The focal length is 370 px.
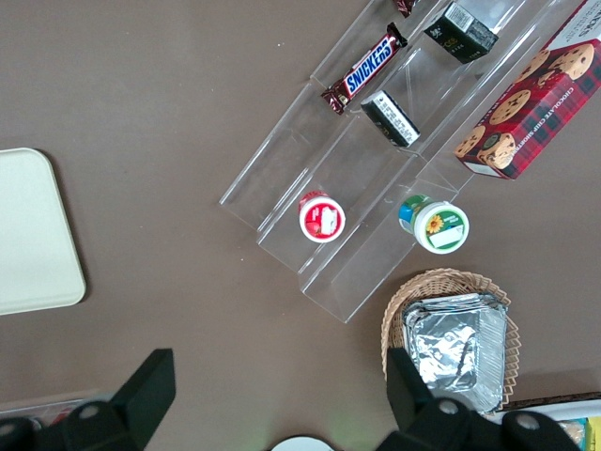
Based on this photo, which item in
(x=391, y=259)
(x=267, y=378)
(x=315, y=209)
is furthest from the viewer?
(x=267, y=378)

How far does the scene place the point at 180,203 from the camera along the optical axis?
22.75 inches

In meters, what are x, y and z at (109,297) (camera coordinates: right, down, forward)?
(-0.320, 0.121, 0.608)

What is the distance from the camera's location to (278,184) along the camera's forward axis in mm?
582

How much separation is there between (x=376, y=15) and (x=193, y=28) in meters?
0.26

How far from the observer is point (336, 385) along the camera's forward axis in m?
0.67

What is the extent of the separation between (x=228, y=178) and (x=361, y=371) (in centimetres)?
40.7

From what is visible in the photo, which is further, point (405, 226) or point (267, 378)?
point (267, 378)

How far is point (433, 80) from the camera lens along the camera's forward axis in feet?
1.82

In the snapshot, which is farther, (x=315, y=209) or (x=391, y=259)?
(x=391, y=259)

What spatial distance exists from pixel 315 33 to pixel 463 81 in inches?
8.86

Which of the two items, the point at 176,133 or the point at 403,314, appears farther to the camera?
the point at 403,314

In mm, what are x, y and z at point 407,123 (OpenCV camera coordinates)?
(110, -109, 408)

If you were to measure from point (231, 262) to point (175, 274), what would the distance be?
0.307ft

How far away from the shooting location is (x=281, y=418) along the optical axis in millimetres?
673

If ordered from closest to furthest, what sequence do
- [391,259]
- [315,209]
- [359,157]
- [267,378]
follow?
1. [315,209]
2. [391,259]
3. [359,157]
4. [267,378]

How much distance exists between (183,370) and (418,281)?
1.422 feet

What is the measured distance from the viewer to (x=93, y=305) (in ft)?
2.00

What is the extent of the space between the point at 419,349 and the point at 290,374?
22.5 centimetres

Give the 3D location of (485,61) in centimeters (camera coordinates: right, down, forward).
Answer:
(24.3, -22.0, 51.1)

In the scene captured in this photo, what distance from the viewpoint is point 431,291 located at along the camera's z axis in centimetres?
61.7

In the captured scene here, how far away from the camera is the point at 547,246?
63.3 cm

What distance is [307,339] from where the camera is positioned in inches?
25.34
